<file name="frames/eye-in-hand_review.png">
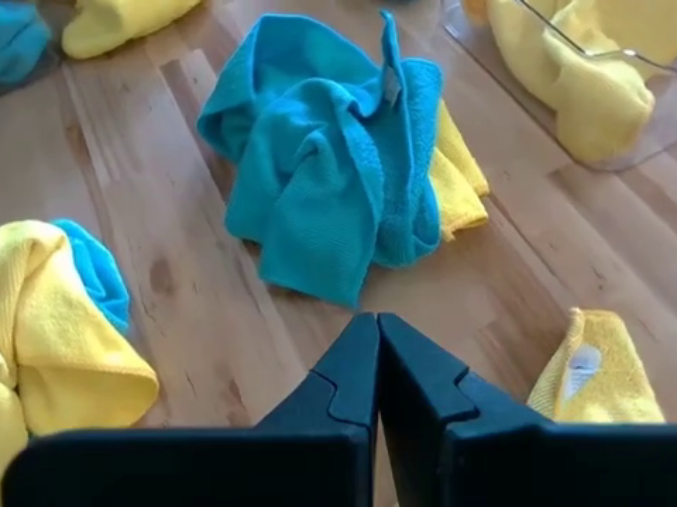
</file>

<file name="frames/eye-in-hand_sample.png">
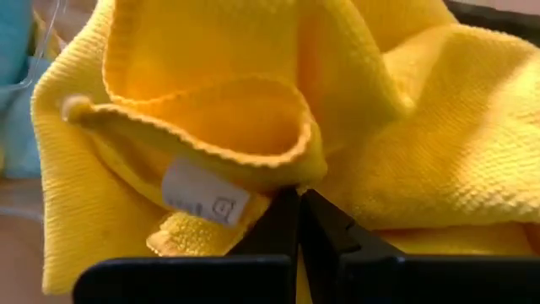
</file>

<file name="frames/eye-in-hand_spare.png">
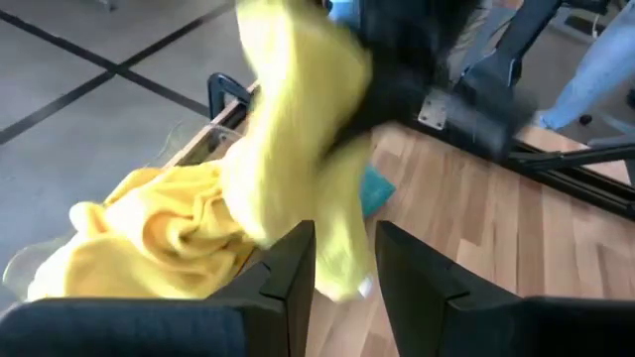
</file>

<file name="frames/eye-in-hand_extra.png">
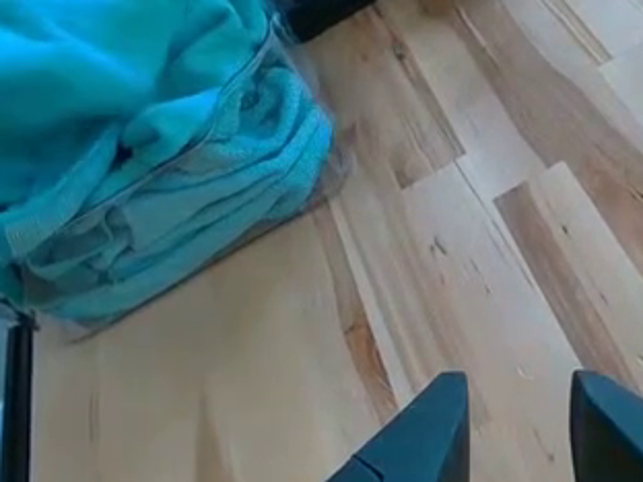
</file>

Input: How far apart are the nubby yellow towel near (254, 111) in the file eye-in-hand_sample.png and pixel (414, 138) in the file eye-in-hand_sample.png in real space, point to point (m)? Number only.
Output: 0.066
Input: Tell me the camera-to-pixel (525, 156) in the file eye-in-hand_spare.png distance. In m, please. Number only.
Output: 0.588
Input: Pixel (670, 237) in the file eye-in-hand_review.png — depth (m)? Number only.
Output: 0.312
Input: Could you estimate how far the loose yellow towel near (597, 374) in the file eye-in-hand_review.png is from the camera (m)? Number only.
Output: 0.262
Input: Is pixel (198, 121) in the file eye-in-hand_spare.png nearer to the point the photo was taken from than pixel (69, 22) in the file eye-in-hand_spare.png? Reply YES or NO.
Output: YES
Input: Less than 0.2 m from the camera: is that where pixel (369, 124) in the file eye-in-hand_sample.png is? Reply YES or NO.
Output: YES
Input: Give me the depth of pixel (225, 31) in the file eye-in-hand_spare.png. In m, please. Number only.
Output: 2.290
